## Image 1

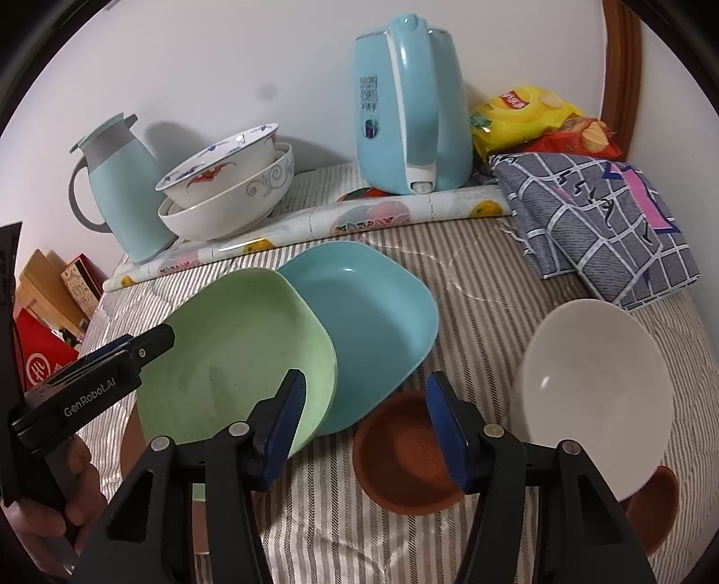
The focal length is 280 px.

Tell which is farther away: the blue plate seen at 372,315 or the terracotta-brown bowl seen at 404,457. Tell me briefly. I think the blue plate.
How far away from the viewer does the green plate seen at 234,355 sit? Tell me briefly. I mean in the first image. Looks like 18.3 cm.
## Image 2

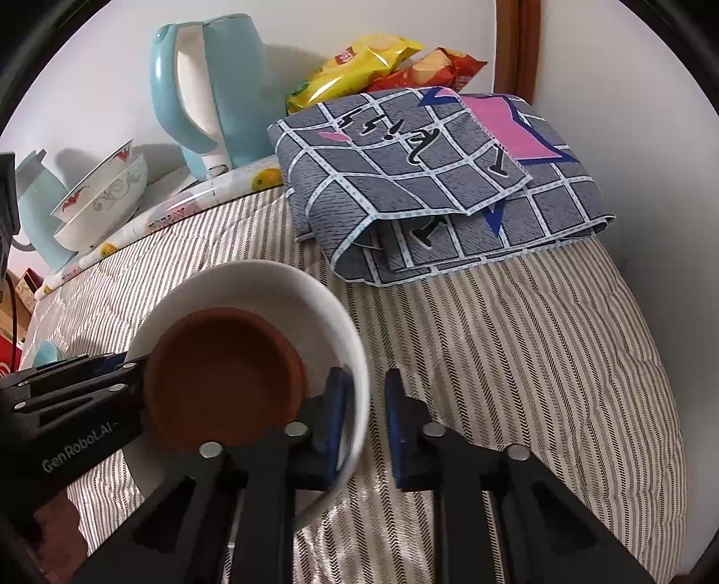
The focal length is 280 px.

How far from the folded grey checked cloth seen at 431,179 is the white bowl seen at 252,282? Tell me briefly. Approximately 14.1 cm.
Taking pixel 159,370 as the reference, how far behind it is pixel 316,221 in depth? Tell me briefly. 5.4 cm farther.
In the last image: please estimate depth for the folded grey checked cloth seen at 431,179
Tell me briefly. It's 18.0 cm away.
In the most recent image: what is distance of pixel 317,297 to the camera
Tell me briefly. Pixel 317,297 sits about 10.9 cm away.
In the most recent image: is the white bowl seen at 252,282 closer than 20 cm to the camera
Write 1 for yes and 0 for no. 1
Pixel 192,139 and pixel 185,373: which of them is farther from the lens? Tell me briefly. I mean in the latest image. My answer is pixel 192,139.
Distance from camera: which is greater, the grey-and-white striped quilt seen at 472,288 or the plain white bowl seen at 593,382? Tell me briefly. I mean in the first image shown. The grey-and-white striped quilt is the more distant one.
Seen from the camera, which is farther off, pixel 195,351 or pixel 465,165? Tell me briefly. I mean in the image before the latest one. My answer is pixel 465,165.
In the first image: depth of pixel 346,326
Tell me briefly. That's 21.4 cm.
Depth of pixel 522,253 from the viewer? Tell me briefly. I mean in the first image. Around 23.9 cm.
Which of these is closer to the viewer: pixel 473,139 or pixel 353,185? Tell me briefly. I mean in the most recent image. That's pixel 353,185.
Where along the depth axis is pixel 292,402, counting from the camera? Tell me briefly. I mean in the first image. Roughly 9.6 cm.
